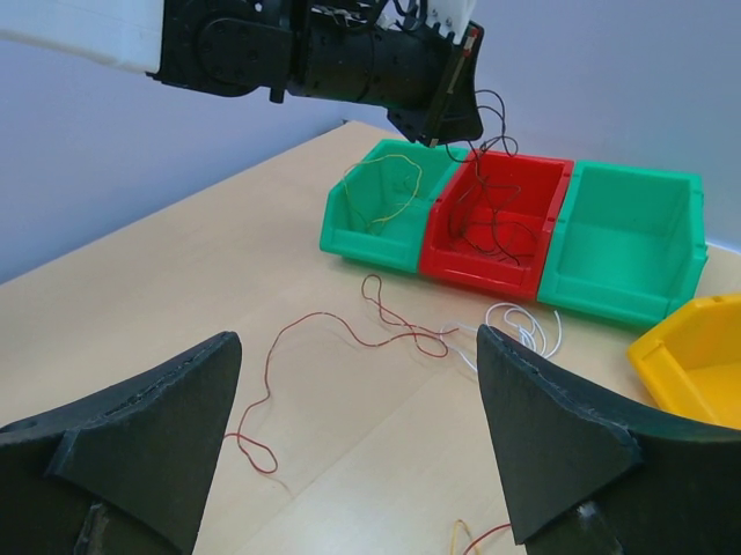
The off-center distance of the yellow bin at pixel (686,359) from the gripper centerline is 25.9 centimetres to the right.
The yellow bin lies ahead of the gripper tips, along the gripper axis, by 10.4 centimetres.
